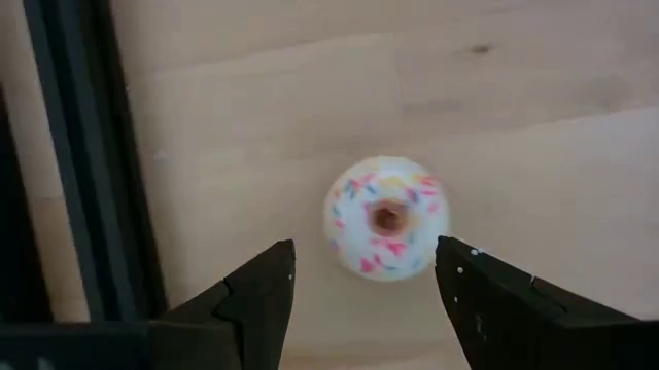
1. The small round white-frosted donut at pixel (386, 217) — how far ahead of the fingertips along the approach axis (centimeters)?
Close to 2.9 cm.
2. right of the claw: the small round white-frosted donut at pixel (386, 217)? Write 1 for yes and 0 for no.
1
